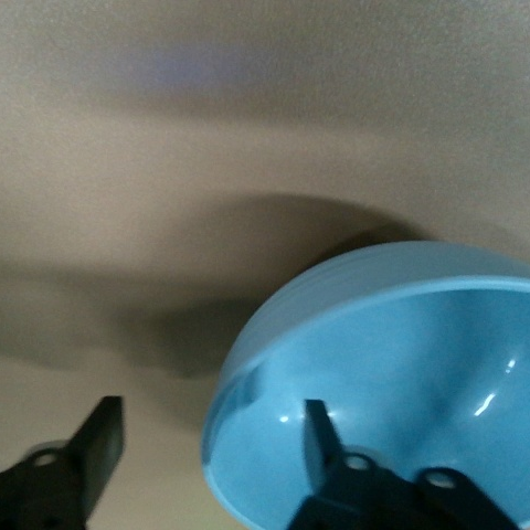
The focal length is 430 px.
For the fingers to line up with the blue bowl at <434, 366>, the hand should shift 3.6 inches to the right.
The fingertips would draw even with the blue bowl at <434, 366> after a forward move of 0.7 inches.
In the tool frame, the up-or-down offset from the tool line to the blue bowl at <434, 366> is 0.8 inches up.
